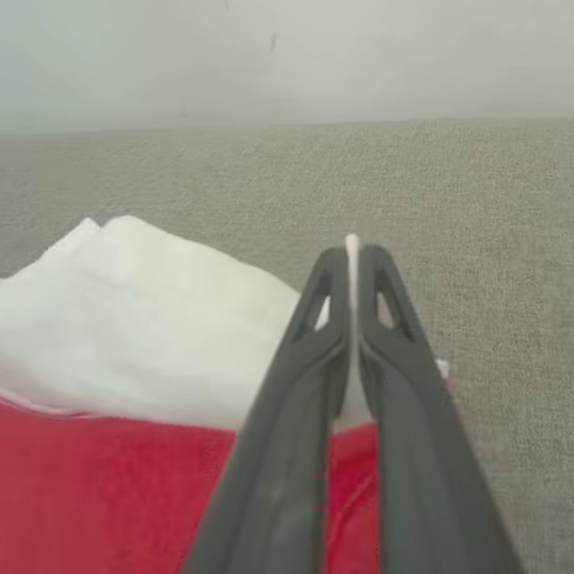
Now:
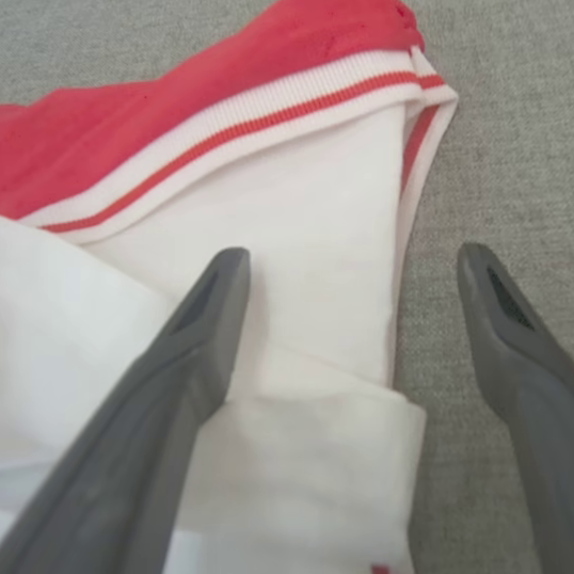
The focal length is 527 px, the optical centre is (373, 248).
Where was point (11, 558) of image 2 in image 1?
on the gripper
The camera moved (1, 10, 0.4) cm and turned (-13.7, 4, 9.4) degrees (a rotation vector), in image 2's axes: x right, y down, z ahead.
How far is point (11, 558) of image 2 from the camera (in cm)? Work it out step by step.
Match in image 1: it moves with the camera, so can't triangulate
Estimated depth ≈ 5.3 cm
